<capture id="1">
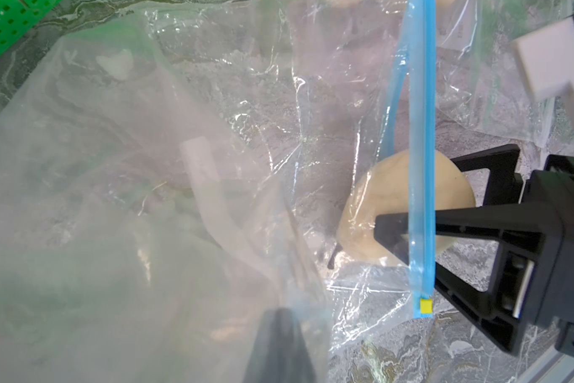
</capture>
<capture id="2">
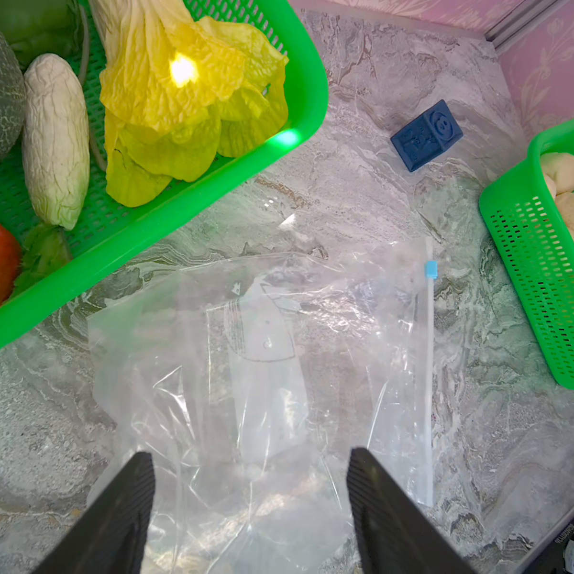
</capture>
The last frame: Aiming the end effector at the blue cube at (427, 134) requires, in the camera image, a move up.
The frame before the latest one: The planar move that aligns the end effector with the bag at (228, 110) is 3.6 cm to the left and 2.7 cm up.
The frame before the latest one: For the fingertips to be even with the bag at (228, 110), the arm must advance 13.3 cm.
